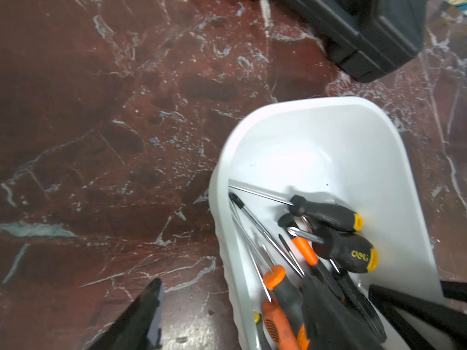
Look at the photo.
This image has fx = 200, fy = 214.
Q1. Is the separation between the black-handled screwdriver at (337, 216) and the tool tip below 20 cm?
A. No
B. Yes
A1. B.

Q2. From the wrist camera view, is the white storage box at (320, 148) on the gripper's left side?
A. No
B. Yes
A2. A.

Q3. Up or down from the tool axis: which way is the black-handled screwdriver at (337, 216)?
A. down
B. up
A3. A.

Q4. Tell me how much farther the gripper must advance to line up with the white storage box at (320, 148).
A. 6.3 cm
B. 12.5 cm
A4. B.

